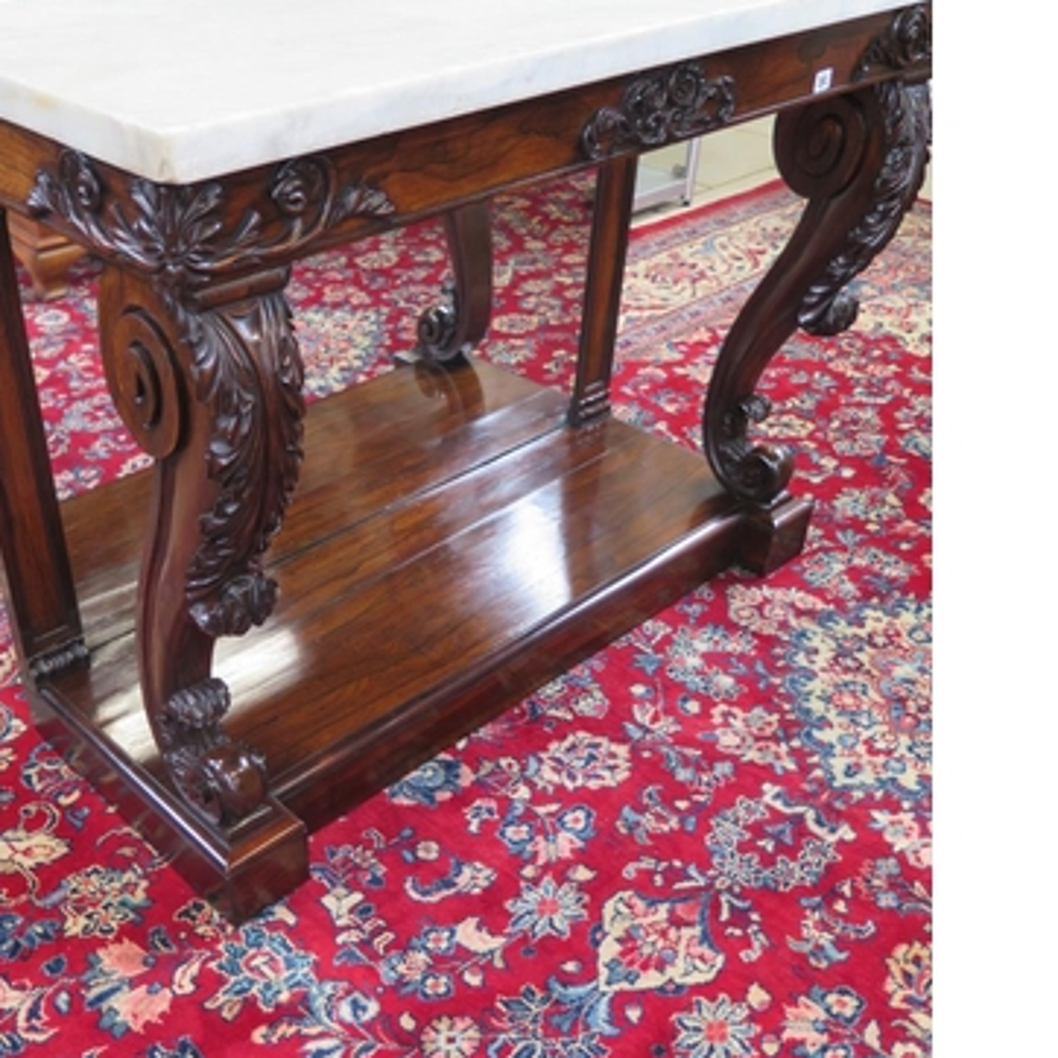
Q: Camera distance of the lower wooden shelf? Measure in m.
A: That's 2.13 m.
